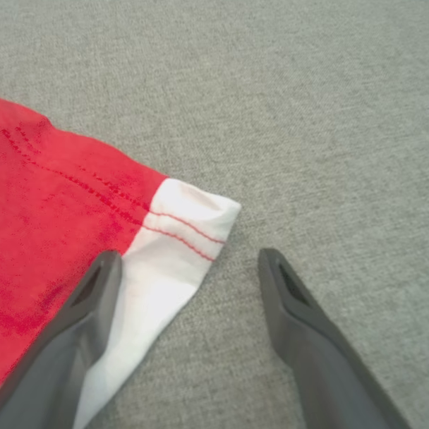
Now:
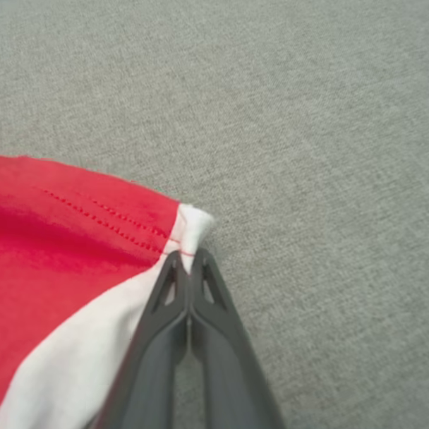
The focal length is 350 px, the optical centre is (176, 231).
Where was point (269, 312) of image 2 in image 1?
[403, 289]
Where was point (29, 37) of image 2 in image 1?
[124, 2]
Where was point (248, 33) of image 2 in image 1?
[352, 26]
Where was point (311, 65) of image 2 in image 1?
[419, 64]
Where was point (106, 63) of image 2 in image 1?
[210, 35]
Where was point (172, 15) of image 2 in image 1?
[272, 0]
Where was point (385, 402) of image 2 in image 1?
out of view
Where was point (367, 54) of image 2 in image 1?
out of view
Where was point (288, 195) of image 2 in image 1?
[411, 180]
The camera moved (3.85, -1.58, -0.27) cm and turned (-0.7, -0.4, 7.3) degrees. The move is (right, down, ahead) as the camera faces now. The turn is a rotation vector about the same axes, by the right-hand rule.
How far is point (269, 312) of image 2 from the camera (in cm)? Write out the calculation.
In image 1: (403, 289)
Lens distortion: small
Without the rotation = (403, 289) rotated by (0.7, 0.4, -7.3) degrees = (411, 255)
Disparity in x = 411 - 269 = 142 px
Pixels from centre = 411 - 176 = 235 px
Depth = (focal length × move right - pixels from centre × move ahead) / disparity = (350 × 3.85 - 235 × (-0.27)) / 142 = (1347.5 - (-63.45)) / 142 = 1410.95 / 142 = 9.9 cm
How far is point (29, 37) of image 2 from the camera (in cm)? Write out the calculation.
In image 1: (124, 2)
Lens distortion: small
Without the rotation = (124, 2) rotated by (0.7, 0.4, -7.3) degrees = (97, 5)
Disparity in x = 97 - 29 = 68 px
Pixels from centre = 97 - 176 = -79 px
Depth = (focal length × move right - pixels from centre × move ahead) / disparity = (350 × 3.85 - (-79) × (-0.27)) / 68 = (1347.5 - 21.33) / 68 = 1326.17 / 68 = 19.5 cm
